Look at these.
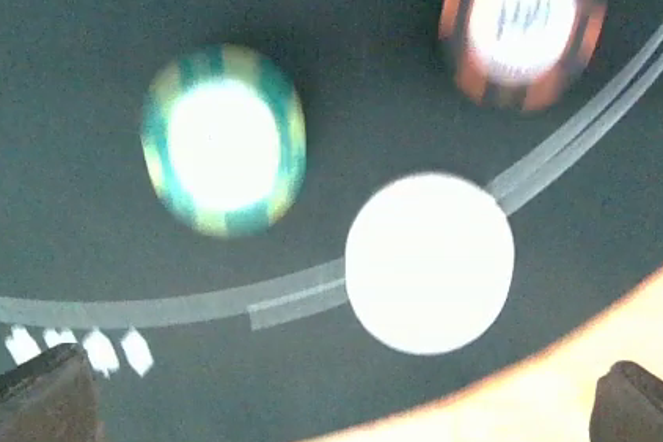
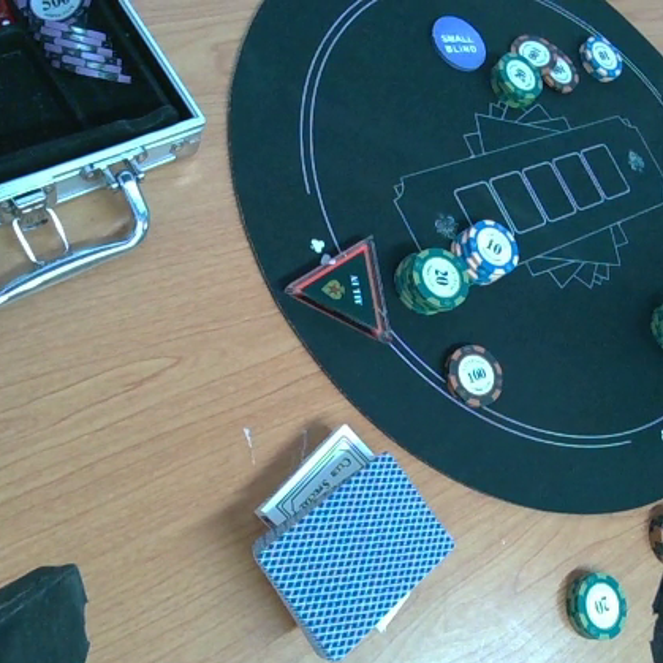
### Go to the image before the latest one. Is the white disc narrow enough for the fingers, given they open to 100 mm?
Yes

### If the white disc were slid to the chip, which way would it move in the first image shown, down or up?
Up

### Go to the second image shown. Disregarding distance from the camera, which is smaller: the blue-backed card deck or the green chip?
The green chip

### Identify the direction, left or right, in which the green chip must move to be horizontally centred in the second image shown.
Left

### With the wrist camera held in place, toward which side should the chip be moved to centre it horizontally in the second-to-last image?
Left

